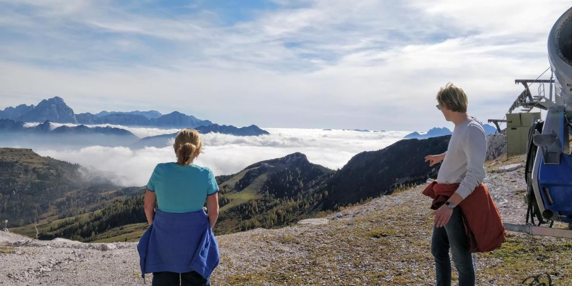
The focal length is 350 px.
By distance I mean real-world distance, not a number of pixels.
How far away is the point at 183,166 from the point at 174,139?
528 mm

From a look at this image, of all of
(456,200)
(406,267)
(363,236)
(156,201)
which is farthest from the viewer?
(363,236)

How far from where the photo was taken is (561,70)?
4.69 m

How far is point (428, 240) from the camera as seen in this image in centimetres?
1004

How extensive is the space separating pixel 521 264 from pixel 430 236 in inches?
125

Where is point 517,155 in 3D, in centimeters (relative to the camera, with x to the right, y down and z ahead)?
(1792, 99, 2716)

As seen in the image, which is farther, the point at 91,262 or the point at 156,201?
the point at 91,262

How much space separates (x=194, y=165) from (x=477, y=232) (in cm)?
338

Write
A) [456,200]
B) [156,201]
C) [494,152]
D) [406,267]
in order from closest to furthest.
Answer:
[456,200] < [156,201] < [406,267] < [494,152]

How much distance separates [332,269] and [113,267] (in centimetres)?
696

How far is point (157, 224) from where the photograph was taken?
439 centimetres

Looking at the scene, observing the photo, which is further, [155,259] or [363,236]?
[363,236]

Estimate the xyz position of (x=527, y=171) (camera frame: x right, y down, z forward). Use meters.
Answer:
(3.30, 0.39, 4.78)

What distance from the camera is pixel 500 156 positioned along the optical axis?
35844mm

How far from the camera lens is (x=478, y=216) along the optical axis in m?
3.93

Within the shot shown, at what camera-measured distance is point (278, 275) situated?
28.1 feet

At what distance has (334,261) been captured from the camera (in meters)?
9.21

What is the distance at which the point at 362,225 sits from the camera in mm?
12844

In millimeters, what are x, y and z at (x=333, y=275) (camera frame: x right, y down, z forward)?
(1114, 3092, 8203)

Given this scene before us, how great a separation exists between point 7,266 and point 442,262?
13286 millimetres

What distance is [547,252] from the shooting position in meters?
7.79

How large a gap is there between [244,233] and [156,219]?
11.7 meters
